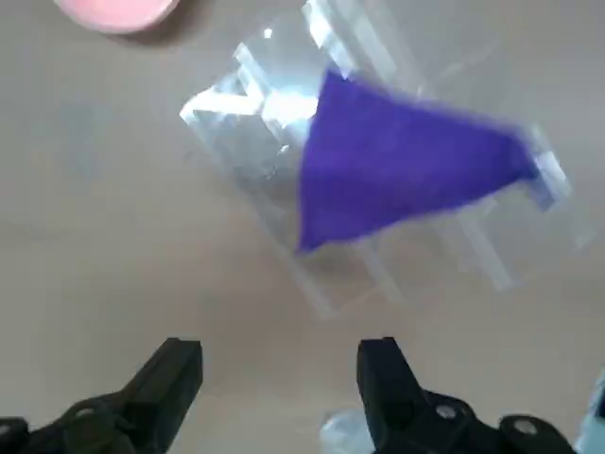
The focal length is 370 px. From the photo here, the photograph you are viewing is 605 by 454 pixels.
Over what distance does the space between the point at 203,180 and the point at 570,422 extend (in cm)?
60.3

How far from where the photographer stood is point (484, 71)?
0.397m

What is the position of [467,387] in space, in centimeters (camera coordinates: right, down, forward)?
(22.3, 21.5, 50.0)

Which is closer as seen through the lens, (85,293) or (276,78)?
(276,78)

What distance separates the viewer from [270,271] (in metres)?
0.454

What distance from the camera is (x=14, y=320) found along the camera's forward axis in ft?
1.533

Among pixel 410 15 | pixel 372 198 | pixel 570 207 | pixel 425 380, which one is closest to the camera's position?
pixel 372 198

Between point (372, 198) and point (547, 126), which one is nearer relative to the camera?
point (372, 198)

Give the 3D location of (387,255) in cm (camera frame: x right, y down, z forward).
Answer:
(10.0, 3.1, 44.9)

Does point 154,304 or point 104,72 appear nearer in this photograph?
point 104,72

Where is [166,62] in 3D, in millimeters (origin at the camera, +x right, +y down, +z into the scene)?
(-149, -181, 392)

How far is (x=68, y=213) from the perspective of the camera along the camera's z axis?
433 mm

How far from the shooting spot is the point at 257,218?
17.19 inches

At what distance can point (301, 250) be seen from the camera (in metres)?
0.447

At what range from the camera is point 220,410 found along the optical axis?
19.90 inches

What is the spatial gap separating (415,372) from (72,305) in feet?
1.503

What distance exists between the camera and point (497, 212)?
437 millimetres

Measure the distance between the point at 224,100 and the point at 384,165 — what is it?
8.18 inches

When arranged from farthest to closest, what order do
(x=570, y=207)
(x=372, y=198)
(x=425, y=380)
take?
(x=425, y=380) → (x=570, y=207) → (x=372, y=198)

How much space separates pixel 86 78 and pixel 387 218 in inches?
13.98

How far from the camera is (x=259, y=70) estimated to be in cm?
39.5

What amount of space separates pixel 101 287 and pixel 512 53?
0.552 metres

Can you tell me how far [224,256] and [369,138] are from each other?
0.793ft
